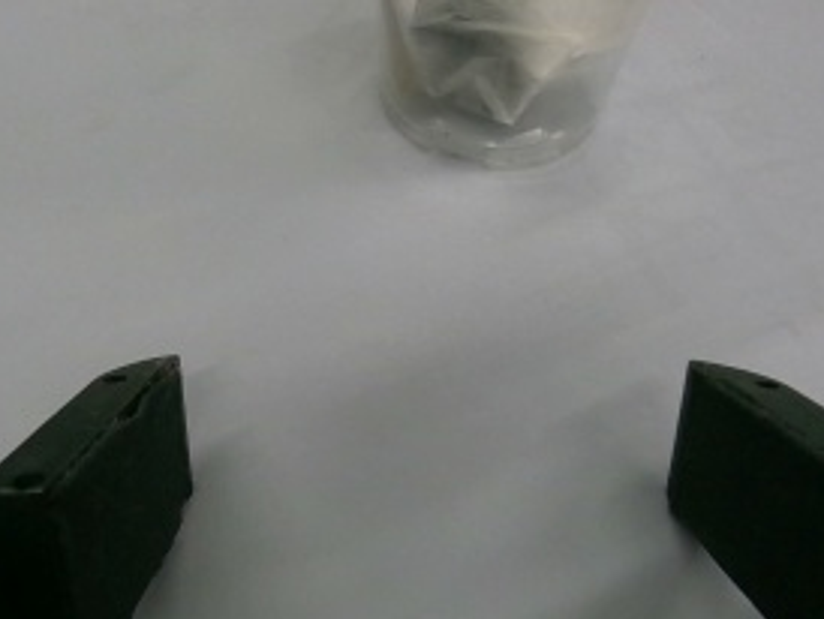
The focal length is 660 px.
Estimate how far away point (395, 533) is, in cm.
10.2
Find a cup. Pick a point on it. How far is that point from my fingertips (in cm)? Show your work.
Where the fingertips would meet: at (422, 404), depth ≈ 11.4 cm
Cup: at (518, 115), depth ≈ 14.3 cm
Forward = object depth − fingertip depth = 14.3 − 11.4 = 2.9 cm
Right of the fingertips ≈ 2.4 cm
Down from the fingertips ≈ -6.1 cm
Straight-line distance = √(forward² + right² + down²) = √(2.9² + 2.4² + (-6.1)²) = 7.2 cm
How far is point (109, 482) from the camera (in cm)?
7.3
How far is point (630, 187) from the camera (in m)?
0.139
